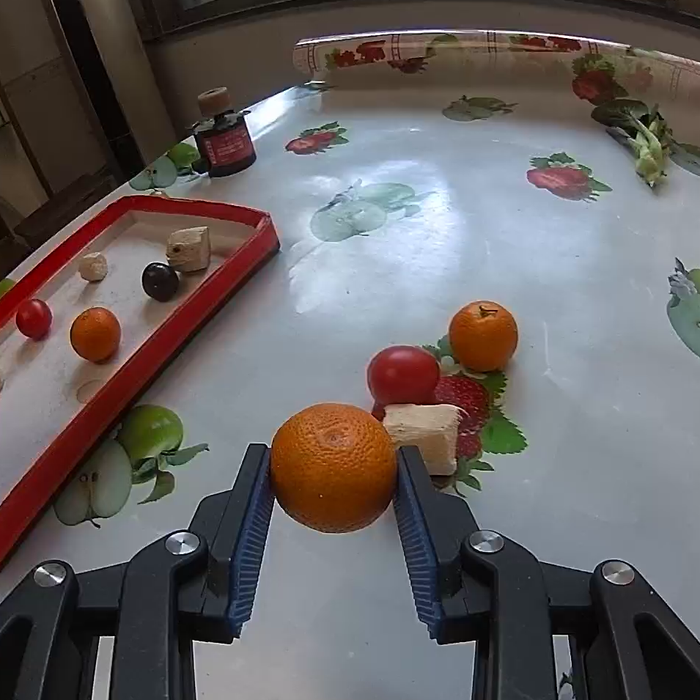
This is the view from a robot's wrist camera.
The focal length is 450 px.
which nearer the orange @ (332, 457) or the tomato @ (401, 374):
orange
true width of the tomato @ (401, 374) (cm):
3
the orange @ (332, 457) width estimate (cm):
3
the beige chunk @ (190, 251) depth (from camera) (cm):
30
